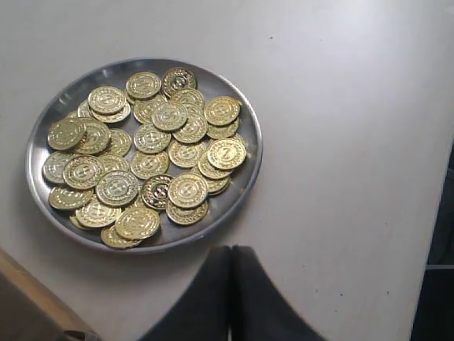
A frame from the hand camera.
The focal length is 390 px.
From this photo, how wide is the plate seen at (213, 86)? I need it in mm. 197 millimetres
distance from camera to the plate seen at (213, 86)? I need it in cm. 37.9 centimetres
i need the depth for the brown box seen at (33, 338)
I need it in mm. 174 millimetres
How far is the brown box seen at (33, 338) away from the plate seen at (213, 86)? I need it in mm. 268 millimetres
